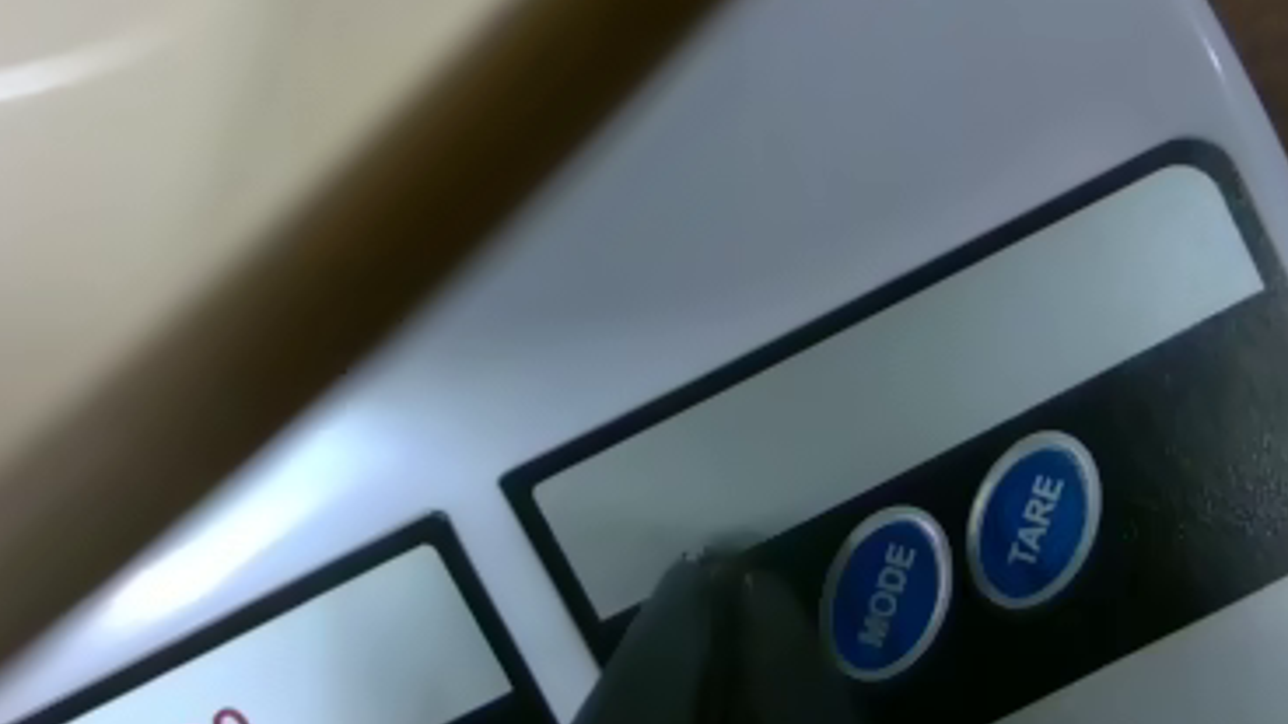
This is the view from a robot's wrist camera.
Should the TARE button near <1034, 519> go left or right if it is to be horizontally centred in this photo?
left
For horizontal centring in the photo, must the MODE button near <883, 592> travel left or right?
left
